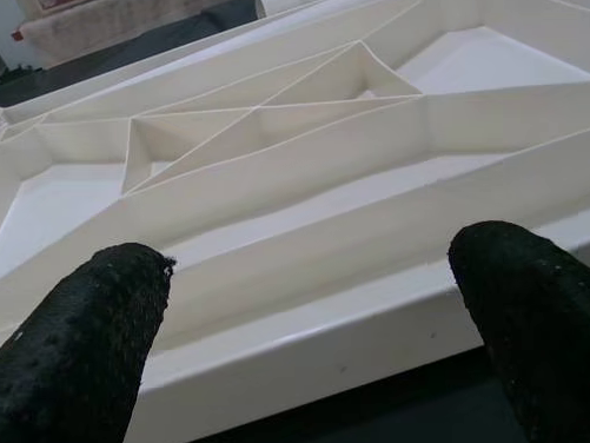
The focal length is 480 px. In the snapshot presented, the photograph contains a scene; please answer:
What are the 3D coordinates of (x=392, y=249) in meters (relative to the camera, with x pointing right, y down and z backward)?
(0.031, 0.009, -0.152)

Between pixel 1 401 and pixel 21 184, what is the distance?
305mm

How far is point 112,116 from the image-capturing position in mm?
335

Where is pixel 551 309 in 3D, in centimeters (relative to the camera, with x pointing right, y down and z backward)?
(3.7, 1.3, -7.0)

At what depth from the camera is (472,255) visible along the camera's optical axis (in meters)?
0.093

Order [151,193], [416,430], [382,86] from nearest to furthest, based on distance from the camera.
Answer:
1. [416,430]
2. [151,193]
3. [382,86]

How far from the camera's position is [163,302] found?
99 millimetres

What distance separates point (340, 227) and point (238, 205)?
0.251 ft

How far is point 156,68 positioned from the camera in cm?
34.0

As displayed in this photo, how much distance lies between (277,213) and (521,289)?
0.464 ft

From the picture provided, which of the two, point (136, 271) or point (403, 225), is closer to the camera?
point (136, 271)

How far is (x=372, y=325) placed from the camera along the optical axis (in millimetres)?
129

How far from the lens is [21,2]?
3.086 feet

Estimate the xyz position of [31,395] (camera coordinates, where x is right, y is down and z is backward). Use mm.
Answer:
(-32, 21, -57)

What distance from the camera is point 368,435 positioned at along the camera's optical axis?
0.142 m

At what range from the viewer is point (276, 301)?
155 millimetres

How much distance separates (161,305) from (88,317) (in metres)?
0.029

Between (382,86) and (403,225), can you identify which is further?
(382,86)

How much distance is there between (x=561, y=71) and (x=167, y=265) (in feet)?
0.755

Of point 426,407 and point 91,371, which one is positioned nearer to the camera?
point 91,371

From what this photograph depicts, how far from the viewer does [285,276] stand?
151 mm

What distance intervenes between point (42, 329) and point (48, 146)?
0.955 feet

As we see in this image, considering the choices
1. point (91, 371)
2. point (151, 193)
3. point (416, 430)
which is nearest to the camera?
point (91, 371)
